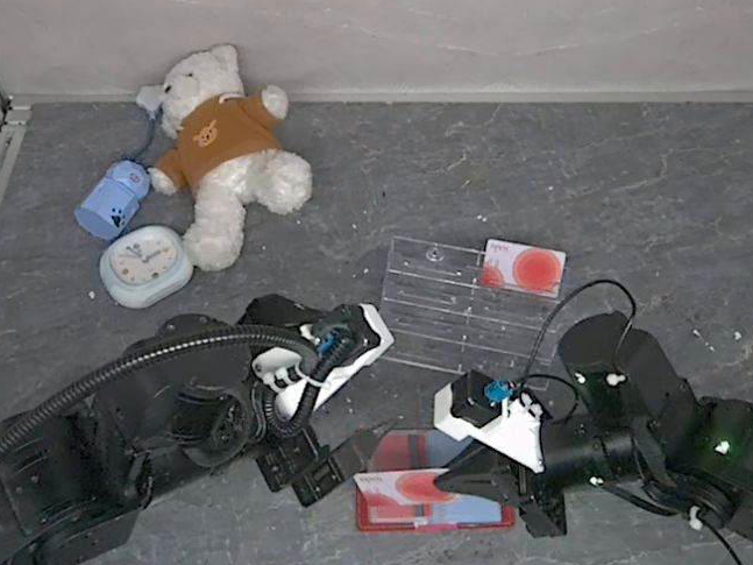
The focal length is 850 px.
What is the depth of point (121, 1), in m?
1.133
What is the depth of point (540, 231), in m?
1.089
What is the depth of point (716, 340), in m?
0.990
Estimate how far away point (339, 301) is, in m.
1.020
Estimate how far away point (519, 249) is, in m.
0.932
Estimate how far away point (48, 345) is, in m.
0.990
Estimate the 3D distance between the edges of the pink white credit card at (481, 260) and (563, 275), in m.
0.091
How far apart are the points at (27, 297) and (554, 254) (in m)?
0.627
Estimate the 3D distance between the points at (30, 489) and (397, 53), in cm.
86.6
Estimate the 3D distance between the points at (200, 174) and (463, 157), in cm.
36.0
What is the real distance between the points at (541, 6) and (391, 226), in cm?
36.3
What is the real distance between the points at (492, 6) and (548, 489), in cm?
67.8
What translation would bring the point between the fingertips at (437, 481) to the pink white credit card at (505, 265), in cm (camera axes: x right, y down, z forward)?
9.6, -16.1, 21.7
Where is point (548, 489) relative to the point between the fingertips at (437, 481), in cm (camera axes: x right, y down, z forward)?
8.1, -1.6, -6.3
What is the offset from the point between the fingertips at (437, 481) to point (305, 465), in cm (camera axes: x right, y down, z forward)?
-10.1, -7.0, -16.5
